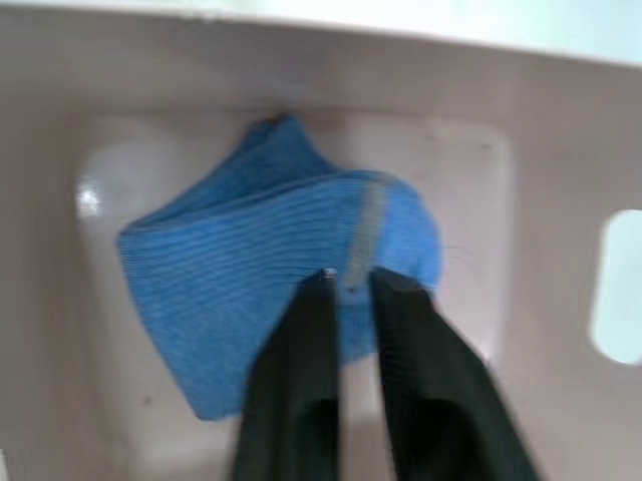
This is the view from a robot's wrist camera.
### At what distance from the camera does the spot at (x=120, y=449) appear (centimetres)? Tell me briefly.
In camera coordinates, the spot at (x=120, y=449) has a depth of 15.2cm.

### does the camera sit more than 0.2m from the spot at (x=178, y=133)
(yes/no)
No

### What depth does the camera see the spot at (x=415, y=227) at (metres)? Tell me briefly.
The distance from the camera to the spot at (x=415, y=227) is 0.135m.

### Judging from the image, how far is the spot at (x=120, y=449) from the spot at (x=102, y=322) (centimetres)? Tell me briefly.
Measured point to point, the spot at (x=120, y=449) and the spot at (x=102, y=322) are 5.4cm apart.

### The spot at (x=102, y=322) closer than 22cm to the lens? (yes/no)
Yes

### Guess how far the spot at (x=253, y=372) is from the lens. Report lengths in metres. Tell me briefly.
From the viewpoint of this photo, the spot at (x=253, y=372) is 0.067m away.

